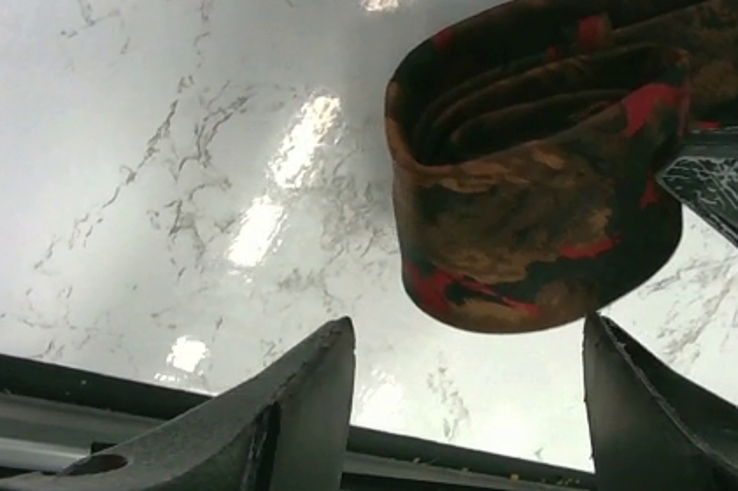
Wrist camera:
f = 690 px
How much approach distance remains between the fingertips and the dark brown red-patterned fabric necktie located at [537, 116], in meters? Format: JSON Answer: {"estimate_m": 0.057}
